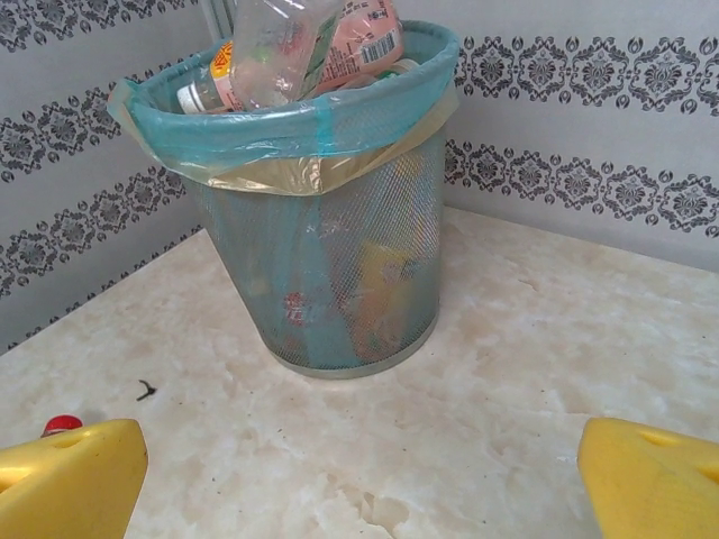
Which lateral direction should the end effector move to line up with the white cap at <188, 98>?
left
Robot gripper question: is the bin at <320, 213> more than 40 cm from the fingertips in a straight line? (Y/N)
N
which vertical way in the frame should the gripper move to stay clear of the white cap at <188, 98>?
down
